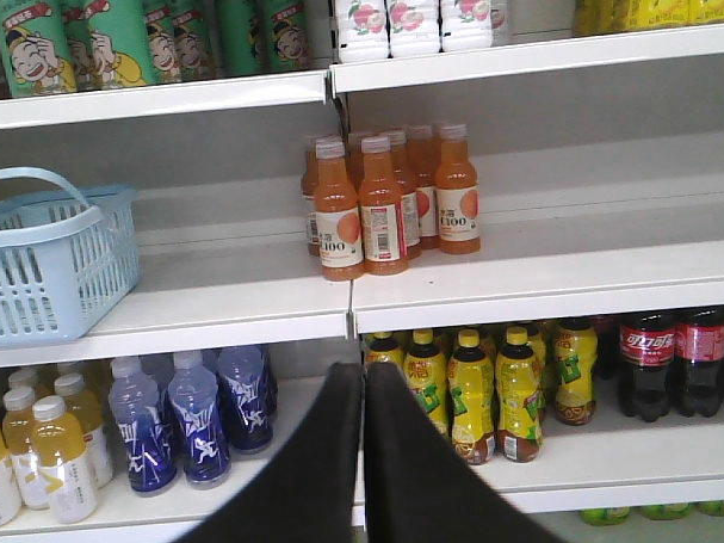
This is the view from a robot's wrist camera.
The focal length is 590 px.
The depth of the spot at column 305, row 522 is 7 cm.
The estimated depth of the spot at column 128, row 319 from the camera is 80 cm.
The range from the camera to the spot at column 258, row 310 is 79 cm.
The z-distance from the camera to the spot at column 637, row 127 is 101 cm.
The z-distance from the camera to the spot at column 290, row 110 is 101 cm.
Along the camera's viewing axis, the spot at column 68, row 44 is 71 cm out.
The straight-line distance between the spot at column 258, row 310 and the spot at column 128, row 319 is 18 cm.
